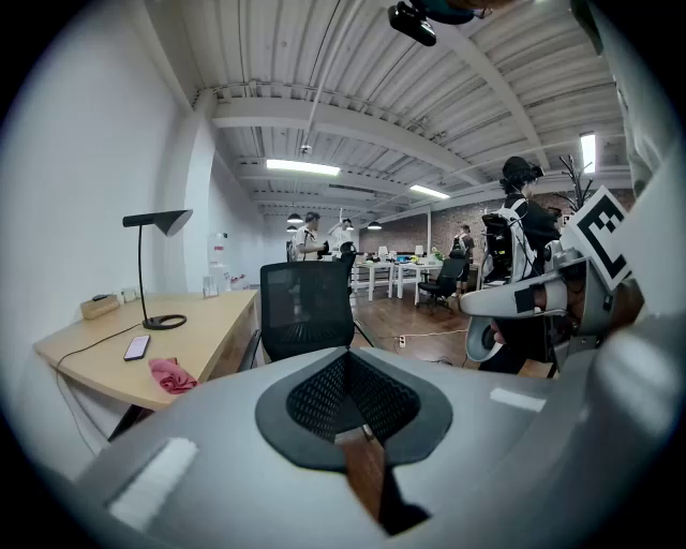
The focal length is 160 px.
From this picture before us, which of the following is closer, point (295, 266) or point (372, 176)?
point (295, 266)

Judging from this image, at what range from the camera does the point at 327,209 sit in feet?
16.61

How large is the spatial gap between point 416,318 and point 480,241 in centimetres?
299.8

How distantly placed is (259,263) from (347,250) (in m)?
4.02

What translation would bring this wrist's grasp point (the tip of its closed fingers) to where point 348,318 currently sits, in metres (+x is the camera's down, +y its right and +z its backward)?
(0.203, 0.022, -0.755)

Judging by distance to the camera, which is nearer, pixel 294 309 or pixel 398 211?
pixel 294 309

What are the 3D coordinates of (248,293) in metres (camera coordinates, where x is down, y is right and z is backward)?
(0.146, -0.661, -1.027)

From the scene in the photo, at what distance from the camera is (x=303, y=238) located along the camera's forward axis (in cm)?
219.0

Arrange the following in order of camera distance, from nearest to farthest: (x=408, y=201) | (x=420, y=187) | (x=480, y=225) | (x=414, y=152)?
1. (x=414, y=152)
2. (x=420, y=187)
3. (x=480, y=225)
4. (x=408, y=201)

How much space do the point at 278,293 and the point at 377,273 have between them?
12.032 ft

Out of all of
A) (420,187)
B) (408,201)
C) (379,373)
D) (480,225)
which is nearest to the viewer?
(379,373)

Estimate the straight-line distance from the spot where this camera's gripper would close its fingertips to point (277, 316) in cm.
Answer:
77.4

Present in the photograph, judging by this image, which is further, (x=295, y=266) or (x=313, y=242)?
(x=313, y=242)

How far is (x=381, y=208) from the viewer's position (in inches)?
203.78

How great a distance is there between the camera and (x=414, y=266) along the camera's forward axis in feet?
9.51

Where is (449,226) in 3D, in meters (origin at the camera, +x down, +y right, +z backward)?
(-1.331, 3.101, -4.159)

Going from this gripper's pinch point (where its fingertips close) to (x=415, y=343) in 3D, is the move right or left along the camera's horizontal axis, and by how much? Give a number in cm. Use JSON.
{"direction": "right", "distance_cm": 80.8}

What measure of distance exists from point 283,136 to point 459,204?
4.60 metres

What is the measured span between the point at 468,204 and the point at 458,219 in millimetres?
515

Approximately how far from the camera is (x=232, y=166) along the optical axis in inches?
95.04

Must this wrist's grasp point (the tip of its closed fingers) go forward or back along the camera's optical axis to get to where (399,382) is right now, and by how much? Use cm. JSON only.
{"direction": "back", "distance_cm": 4.5}

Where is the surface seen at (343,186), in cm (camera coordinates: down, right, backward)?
(-226.8, 0.2, -396.5)

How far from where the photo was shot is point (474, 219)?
3505mm

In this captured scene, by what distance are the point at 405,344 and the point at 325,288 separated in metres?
1.33

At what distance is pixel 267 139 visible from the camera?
2.15 metres

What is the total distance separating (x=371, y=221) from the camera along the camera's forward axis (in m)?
5.35

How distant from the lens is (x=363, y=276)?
402.0cm
